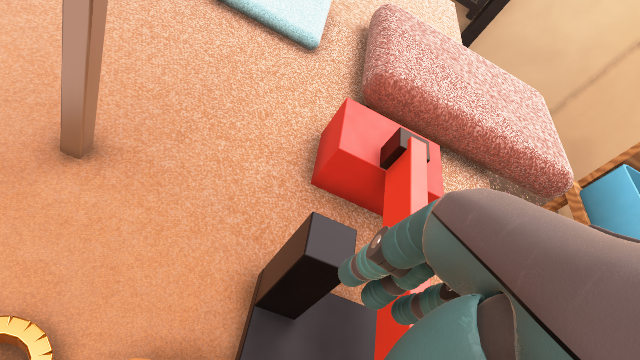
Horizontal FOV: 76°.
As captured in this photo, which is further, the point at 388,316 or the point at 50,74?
the point at 50,74

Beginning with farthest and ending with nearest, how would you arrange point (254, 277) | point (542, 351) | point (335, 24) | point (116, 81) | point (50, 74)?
point (335, 24), point (116, 81), point (50, 74), point (254, 277), point (542, 351)

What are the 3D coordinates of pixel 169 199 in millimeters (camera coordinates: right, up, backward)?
(-183, -24, -495)

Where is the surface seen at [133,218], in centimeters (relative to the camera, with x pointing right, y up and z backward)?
(-21.1, -4.4, -46.0)

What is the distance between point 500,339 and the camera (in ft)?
0.237

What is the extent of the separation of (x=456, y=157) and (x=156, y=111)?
59.5 centimetres

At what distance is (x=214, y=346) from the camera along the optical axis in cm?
42.2

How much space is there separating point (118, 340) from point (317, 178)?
0.327 meters

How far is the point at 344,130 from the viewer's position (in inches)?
22.97

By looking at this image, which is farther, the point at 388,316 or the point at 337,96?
the point at 337,96

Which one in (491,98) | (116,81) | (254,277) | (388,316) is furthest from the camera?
(491,98)

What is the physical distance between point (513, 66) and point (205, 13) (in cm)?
263.9

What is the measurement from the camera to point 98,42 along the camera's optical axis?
1.215 feet

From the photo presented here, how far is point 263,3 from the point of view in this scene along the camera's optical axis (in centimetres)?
78.9

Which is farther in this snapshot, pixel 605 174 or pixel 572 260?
pixel 605 174

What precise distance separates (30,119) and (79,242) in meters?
0.169

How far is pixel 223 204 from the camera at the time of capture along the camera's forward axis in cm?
52.6

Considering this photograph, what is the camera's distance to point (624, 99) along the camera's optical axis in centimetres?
251.1

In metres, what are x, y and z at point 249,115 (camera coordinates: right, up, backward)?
(-0.111, 0.102, -0.643)

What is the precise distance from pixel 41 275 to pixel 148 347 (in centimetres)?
12.2

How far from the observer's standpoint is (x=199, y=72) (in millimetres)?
647

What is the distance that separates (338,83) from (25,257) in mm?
594

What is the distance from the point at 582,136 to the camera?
2687 millimetres
